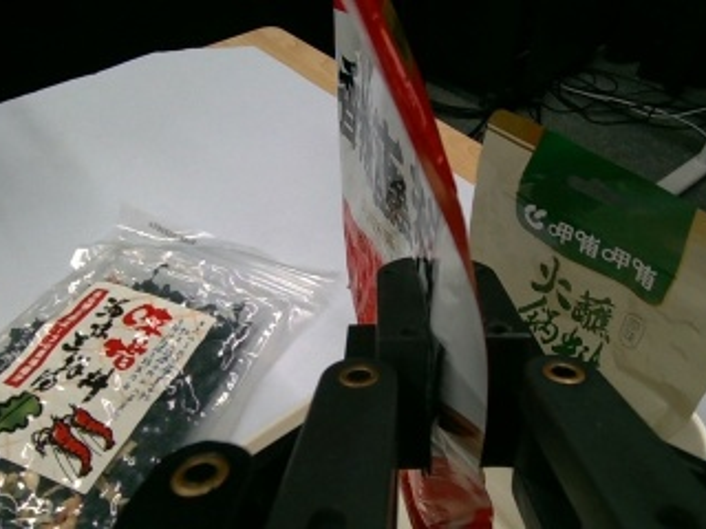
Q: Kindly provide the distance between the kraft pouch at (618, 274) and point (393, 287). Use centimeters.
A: 13.0 cm
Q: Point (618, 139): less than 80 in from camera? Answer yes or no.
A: yes
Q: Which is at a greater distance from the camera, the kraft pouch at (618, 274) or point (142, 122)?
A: point (142, 122)
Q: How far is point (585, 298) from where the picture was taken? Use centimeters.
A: 20.1 cm
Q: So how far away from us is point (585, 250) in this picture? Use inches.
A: 7.5 in
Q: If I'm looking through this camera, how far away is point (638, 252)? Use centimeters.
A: 16.9 cm
